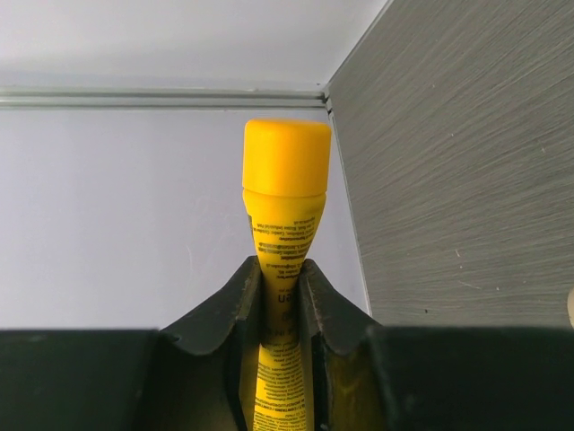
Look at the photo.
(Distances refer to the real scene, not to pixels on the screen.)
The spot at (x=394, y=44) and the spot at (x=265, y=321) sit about 55 centimeters from each other.
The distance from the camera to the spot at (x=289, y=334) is 13 centimeters.
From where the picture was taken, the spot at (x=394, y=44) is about 57 centimeters away.
